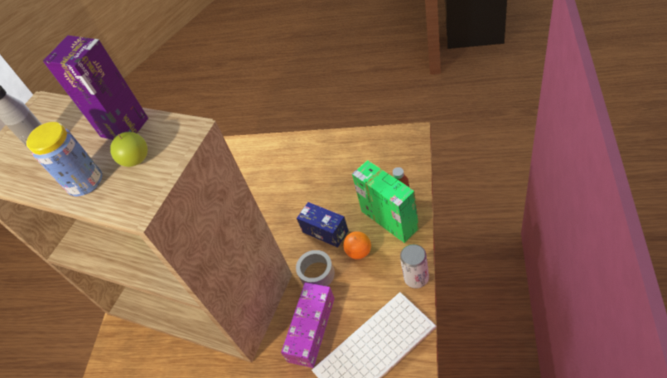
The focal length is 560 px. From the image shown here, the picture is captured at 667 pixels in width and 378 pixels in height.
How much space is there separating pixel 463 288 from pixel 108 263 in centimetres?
140.1

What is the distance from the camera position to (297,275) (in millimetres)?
1576

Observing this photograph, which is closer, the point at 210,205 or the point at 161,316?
the point at 210,205

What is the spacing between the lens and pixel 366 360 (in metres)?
1.38

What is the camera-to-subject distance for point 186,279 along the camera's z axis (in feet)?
3.63

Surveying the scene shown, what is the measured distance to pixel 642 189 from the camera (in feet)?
7.70

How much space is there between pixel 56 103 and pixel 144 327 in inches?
26.41

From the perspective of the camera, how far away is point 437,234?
7.872 ft

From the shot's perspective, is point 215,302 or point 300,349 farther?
point 300,349

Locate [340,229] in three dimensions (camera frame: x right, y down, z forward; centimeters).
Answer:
(1.9, 11.3, 157.8)

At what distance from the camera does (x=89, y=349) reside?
237.7cm

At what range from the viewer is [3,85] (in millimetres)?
2005

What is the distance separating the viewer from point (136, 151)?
40.33 inches

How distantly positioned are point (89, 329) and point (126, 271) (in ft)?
4.41

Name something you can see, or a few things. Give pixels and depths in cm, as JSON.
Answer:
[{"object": "jar", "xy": [64, 158], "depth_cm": 96.4}, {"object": "box", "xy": [322, 224], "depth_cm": 157.1}, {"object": "bottle", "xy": [13, 113], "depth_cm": 103.8}]

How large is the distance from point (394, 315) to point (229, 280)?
1.443 ft

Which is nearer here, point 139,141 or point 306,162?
point 139,141

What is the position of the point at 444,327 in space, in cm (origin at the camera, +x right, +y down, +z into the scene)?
(42.4, 53.0, 214.6)
